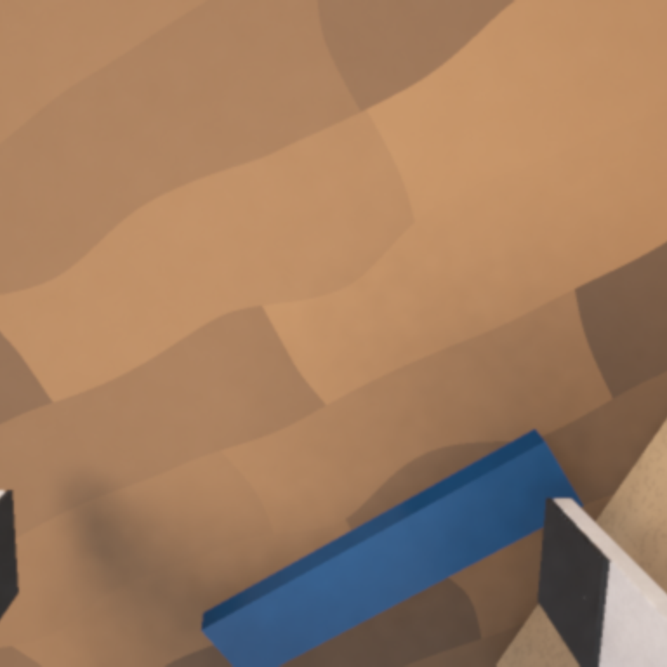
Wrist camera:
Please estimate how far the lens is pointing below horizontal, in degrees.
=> Approximately 69°
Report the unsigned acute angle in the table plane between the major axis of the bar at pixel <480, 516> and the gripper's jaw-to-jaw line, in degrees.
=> Approximately 34°
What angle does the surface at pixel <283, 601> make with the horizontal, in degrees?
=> Approximately 0°
